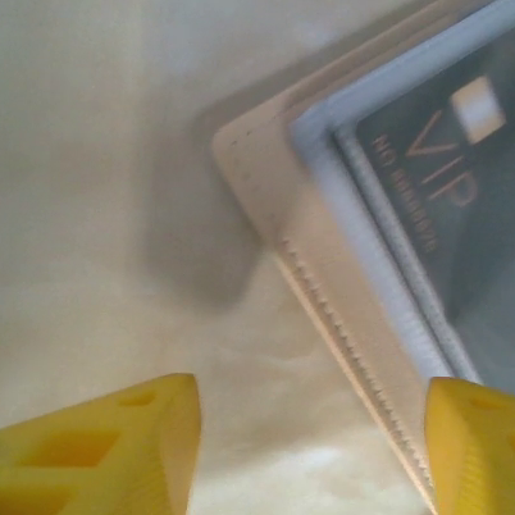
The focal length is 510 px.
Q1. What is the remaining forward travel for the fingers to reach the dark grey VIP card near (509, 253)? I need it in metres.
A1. Around 0.029 m forward.

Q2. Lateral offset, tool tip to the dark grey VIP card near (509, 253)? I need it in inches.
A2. About 1.7 in right, I think.

